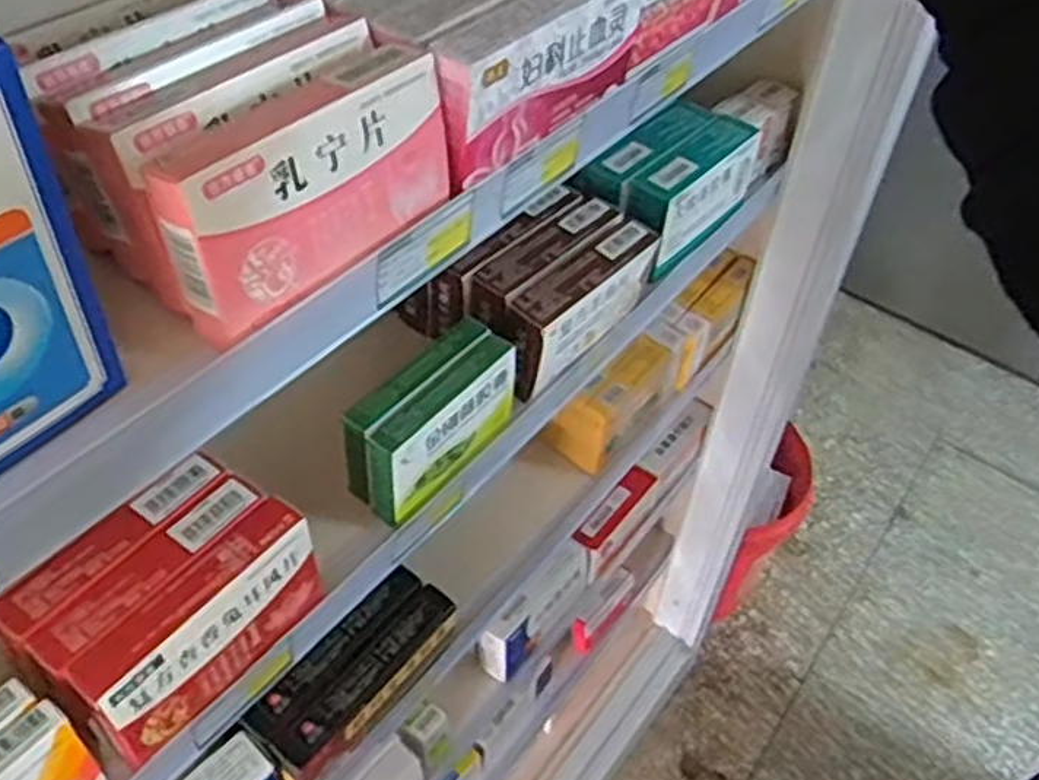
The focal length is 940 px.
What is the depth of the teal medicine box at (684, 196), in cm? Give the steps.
Endpoints: (754, 126), (654, 276)
True size: about 15.3 cm
Size in the image = sqrt((754 - 654)^2 + (276 - 126)^2) = 180 px
Distance from the camera = focal length * true size / size in the image = 940 * 15.3 / 180 = 79.9 cm
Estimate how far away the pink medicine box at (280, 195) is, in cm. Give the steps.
Endpoints: (165, 262), (445, 126)
True size: about 13.3 cm
Size in the image = sqrt((445 - 165)^2 + (262 - 126)^2) = 311 px
Distance from the camera = focal length * true size / size in the image = 940 * 13.3 / 311 = 40.2 cm
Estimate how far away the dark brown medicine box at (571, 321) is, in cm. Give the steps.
Endpoints: (517, 361), (658, 237)
True size: about 13.8 cm
Size in the image = sqrt((658 - 517)^2 + (361 - 237)^2) = 188 px
Distance from the camera = focal length * true size / size in the image = 940 * 13.8 / 188 = 69.0 cm
